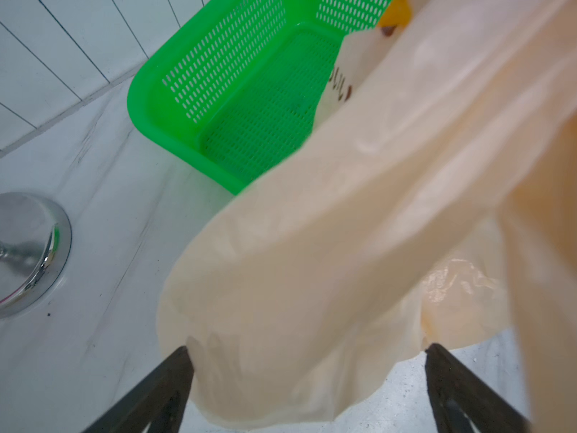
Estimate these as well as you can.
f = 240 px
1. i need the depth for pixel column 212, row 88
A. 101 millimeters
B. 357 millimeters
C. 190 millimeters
B. 357 millimeters
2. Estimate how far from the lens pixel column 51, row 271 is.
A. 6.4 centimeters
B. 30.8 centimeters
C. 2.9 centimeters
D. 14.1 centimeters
B. 30.8 centimeters
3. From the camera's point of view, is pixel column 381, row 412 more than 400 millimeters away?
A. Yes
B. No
B. No
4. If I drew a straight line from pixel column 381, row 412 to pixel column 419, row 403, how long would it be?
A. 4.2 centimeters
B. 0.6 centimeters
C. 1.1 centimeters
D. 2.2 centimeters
A. 4.2 centimeters
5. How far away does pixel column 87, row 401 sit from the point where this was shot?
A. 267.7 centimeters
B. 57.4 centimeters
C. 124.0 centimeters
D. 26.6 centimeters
D. 26.6 centimeters
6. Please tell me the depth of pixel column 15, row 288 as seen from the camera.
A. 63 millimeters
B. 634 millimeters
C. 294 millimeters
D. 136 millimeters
C. 294 millimeters
